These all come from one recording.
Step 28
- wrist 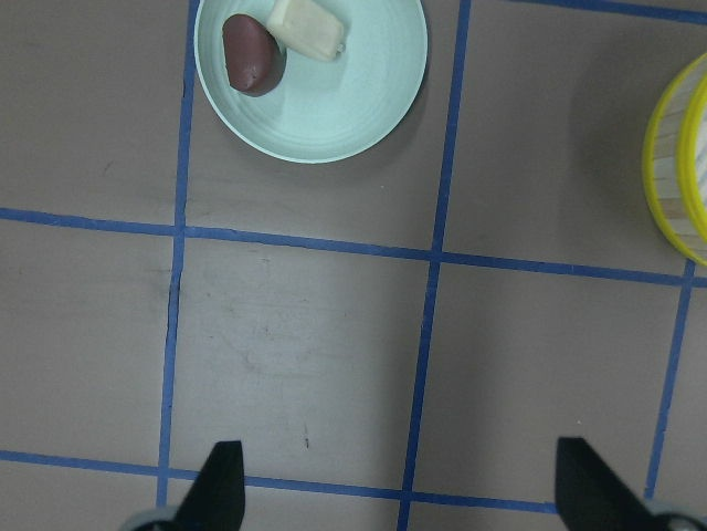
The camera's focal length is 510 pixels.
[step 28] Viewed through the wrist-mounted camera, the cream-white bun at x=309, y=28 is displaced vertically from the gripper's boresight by 8.9 in up.
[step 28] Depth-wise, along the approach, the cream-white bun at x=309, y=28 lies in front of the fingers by 11.4 in.
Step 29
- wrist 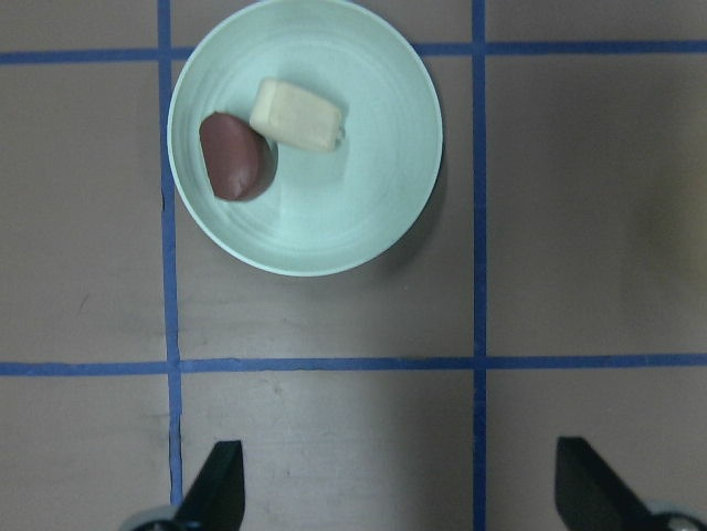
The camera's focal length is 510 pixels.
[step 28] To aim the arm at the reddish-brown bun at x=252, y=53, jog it 3.9 in left and 8.1 in up.
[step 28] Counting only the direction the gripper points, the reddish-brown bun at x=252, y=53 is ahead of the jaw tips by 11.2 in.
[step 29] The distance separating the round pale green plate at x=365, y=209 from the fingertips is 10.0 in.
